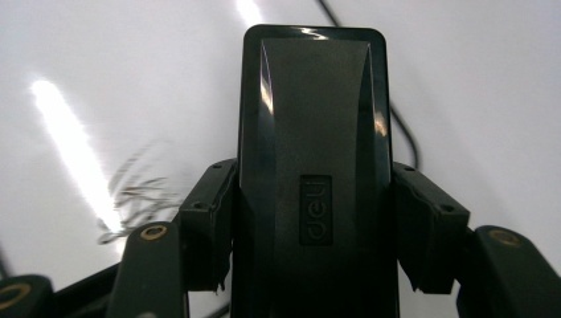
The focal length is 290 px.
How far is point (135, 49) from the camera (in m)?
0.12
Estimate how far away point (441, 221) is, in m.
0.06
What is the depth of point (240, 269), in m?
0.08
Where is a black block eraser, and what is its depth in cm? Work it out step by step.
Location: (311, 179)
Opposite edges: (238, 170), (390, 170)
Apparent size = 390 − 238 = 152 px
Actual size ≈ 4.4 cm
Depth = focal length × actual size ÷ apparent size = 290 × 4.4 ÷ 152 = 8.4 cm
